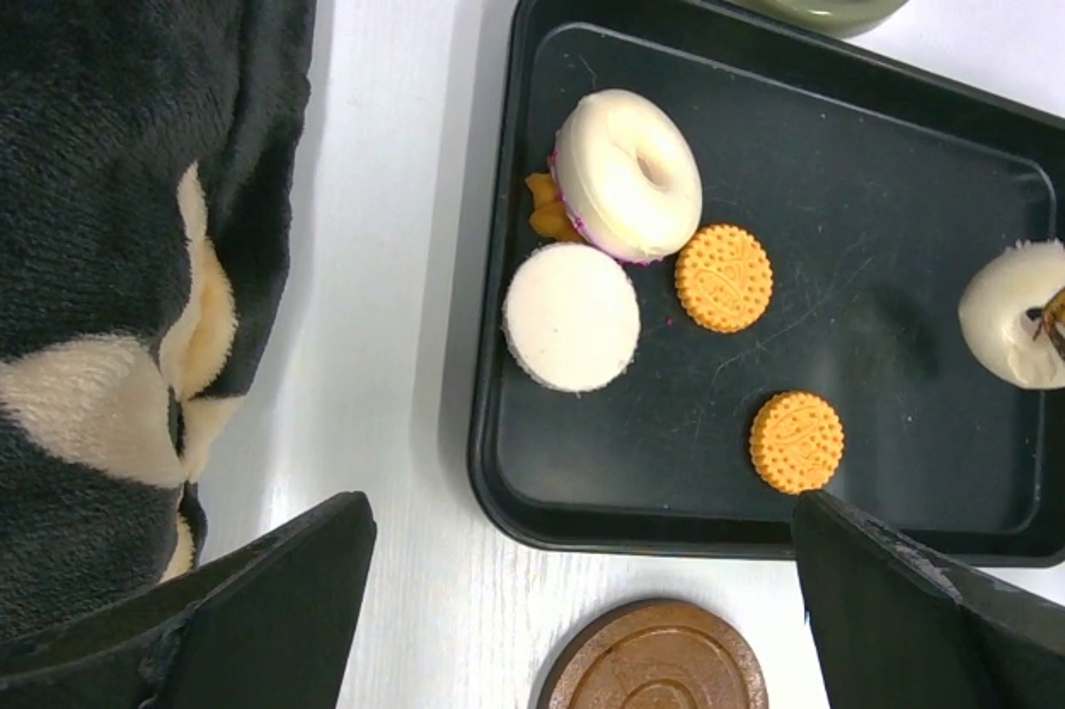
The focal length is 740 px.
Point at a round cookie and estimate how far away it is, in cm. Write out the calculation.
Pixel: (721, 271)
Edges: (725, 225), (725, 331)
Apparent span = 331 - 225 = 106 px
Real span ≈ 4.7 cm
Depth = focal length × real span / apparent span = 740 × 4.7 / 106 = 32.8 cm
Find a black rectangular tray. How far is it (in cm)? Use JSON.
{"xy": [888, 174], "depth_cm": 38.0}
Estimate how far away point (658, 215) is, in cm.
28.4
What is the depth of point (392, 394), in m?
0.291
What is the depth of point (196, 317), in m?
0.201
